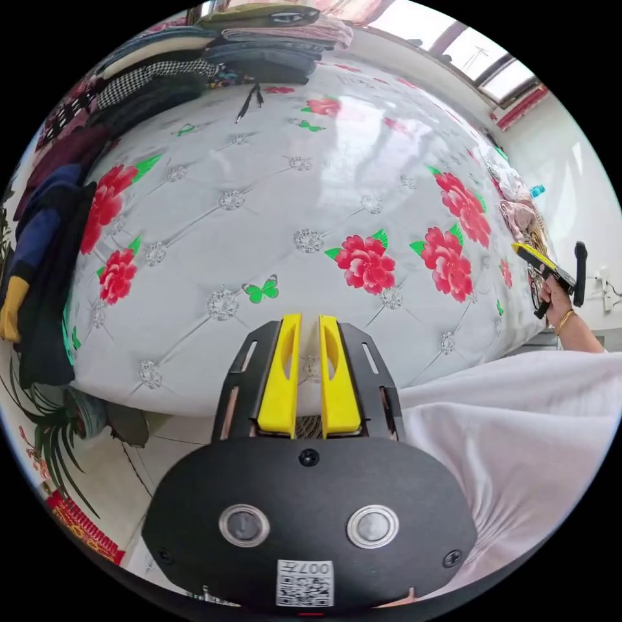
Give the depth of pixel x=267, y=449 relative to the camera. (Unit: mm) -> Maybe 47 mm.
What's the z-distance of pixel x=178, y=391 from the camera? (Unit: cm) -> It's roughly 15.1 cm from the lens.
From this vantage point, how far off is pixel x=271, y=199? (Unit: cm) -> 19.4 cm or so.
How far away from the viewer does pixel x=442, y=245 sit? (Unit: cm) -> I'd estimate 23.8 cm.
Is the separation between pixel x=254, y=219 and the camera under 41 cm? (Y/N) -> Y
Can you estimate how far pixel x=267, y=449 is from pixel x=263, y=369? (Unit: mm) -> Around 39 mm, point to point.
